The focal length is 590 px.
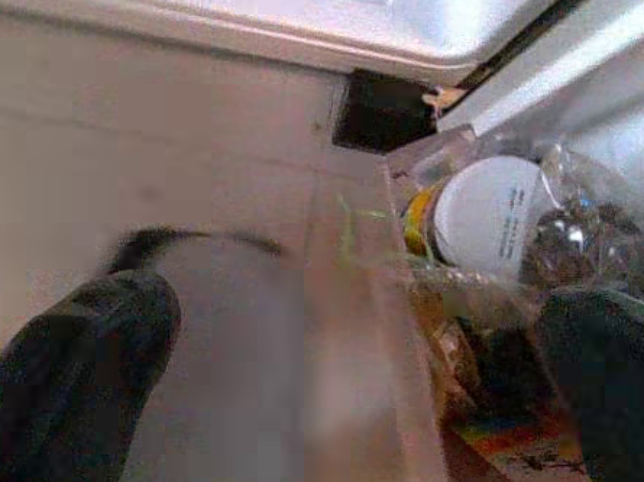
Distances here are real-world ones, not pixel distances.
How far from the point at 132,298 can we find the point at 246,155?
0.46 meters

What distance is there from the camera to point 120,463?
0.08 metres

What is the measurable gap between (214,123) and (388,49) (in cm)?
18.5

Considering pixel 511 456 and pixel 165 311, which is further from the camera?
pixel 511 456

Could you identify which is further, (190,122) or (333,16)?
(190,122)

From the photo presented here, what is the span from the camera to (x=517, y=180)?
0.31m

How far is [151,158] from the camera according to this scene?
525 mm

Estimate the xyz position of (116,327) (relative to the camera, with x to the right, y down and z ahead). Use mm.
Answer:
(-28, 12, 78)

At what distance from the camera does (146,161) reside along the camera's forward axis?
524 millimetres

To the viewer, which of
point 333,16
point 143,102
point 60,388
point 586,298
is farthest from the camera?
point 143,102

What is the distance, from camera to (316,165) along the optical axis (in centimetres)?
54.7

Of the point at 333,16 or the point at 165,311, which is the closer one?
the point at 165,311

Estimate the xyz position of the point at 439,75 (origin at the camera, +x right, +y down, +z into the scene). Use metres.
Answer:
(0.088, -0.125, 0.445)

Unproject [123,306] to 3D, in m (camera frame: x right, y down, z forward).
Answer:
(-0.028, 0.009, 0.083)

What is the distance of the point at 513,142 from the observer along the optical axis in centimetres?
33.7

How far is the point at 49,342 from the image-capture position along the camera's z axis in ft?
0.22

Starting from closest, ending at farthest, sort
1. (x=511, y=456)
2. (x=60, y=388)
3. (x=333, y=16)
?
(x=60, y=388), (x=511, y=456), (x=333, y=16)

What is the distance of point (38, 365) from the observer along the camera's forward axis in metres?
0.07

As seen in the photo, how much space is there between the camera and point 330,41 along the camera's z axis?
420 millimetres

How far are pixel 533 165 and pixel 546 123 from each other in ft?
0.08

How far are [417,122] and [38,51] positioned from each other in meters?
0.34

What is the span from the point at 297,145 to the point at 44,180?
0.752 ft

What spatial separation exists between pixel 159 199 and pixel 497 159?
1.038ft
